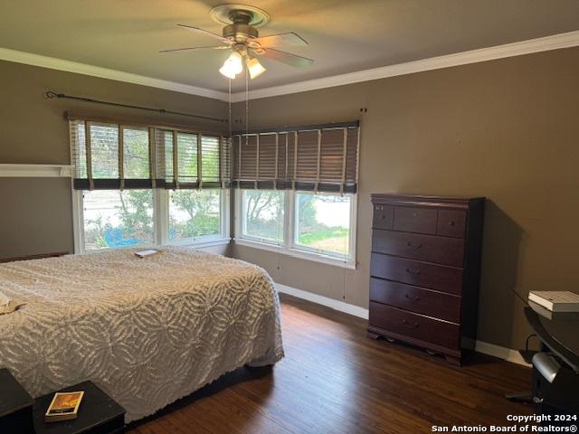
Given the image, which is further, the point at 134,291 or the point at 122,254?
the point at 122,254

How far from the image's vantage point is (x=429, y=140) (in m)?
3.41

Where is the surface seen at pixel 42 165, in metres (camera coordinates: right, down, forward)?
(-2.19, -0.45, 3.49)

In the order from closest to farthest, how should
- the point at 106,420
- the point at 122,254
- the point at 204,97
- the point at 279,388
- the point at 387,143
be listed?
the point at 106,420 < the point at 279,388 < the point at 122,254 < the point at 387,143 < the point at 204,97

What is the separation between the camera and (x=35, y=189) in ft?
11.5

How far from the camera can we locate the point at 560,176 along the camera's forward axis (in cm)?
279

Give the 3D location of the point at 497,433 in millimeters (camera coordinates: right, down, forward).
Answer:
(1168, 1219, 2217)

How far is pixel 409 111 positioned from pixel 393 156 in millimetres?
421

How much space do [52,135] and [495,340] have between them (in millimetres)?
4193

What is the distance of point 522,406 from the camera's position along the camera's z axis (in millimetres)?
2469

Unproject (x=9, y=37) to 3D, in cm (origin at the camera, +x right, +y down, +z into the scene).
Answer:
(-205, -131, 288)

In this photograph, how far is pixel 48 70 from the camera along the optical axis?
3.50m

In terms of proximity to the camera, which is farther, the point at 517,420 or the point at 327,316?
the point at 327,316

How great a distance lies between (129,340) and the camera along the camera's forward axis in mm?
2092

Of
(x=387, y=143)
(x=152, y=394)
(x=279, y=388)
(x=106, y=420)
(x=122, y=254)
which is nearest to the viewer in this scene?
(x=106, y=420)

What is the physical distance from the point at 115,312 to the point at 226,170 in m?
3.15

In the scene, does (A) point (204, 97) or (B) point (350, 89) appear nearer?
(B) point (350, 89)

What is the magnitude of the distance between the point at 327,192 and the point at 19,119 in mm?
2879

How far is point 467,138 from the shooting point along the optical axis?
319 cm

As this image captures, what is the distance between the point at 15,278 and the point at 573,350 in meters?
3.03

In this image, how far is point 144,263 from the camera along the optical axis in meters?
2.86

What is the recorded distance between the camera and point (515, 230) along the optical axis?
9.83 ft

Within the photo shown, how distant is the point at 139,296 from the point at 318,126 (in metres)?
2.62
